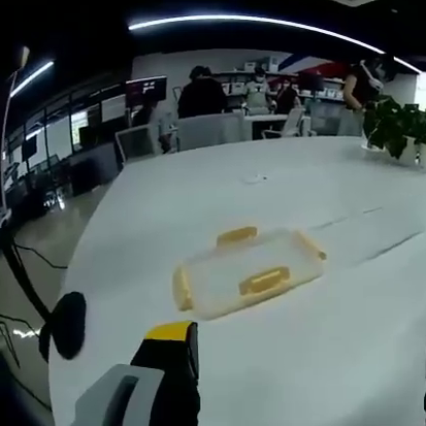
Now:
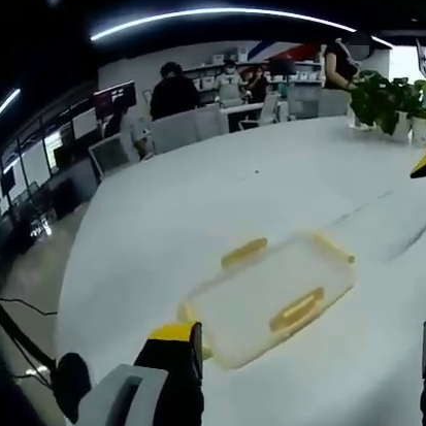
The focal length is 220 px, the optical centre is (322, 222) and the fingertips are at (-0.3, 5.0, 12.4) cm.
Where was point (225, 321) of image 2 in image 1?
[207, 284]
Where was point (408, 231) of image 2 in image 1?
[385, 242]
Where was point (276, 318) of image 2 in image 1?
[245, 282]
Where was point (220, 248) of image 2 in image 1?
[218, 229]
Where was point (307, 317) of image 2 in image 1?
[273, 289]
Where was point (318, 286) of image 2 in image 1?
[285, 265]
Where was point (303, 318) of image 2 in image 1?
[269, 289]
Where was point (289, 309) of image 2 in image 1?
[257, 278]
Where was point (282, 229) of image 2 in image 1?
[274, 224]
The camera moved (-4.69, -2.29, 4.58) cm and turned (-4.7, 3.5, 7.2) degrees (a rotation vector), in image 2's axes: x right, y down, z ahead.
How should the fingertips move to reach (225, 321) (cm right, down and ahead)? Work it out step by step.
In image 1: (207, 284)
Lens distortion: too large to triangulate
Depth by eye ~ 18.4 cm
Right of the camera ~ -9.6 cm
Down from the camera ~ 9.8 cm
From the fingertips = (right, down, depth) - fingertips = (-9.6, 9.8, 18.4) - (-0.3, 5.0, 12.4) = (-9.3, 4.8, 6.0) cm
Would closing now pinch that exact spot? no
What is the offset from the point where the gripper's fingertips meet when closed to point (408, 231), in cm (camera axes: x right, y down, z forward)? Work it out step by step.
In image 1: (385, 242)
Lens distortion: too large to triangulate
Depth by eye ~ 31.2 cm
Right of the camera ~ 13.0 cm
Down from the camera ~ 1.4 cm
From the fingertips = (right, down, depth) - fingertips = (13.0, 1.4, 31.2) - (-0.3, 5.0, 12.4) = (13.3, -3.6, 18.8) cm
Would closing now pinch that exact spot? no
